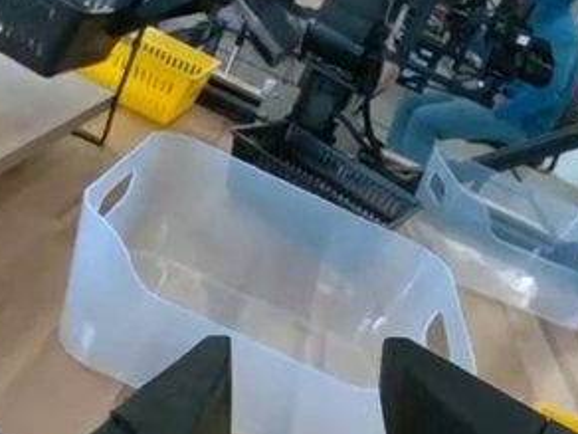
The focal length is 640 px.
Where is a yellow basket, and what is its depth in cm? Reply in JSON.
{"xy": [147, 90], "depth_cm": 62.4}
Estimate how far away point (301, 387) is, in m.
0.29
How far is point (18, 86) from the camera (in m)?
0.46
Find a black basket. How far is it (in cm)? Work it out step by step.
Location: (297, 149)
Opposite edges: (240, 130), (414, 211)
Span in the image = √((414 - 240)² + (211 - 130)²) = 192 px
Physical span ≈ 17.9 cm
Depth = focal length × physical span / span in the image = 640 × 17.9 / 192 = 59.7 cm
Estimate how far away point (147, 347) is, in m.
0.30
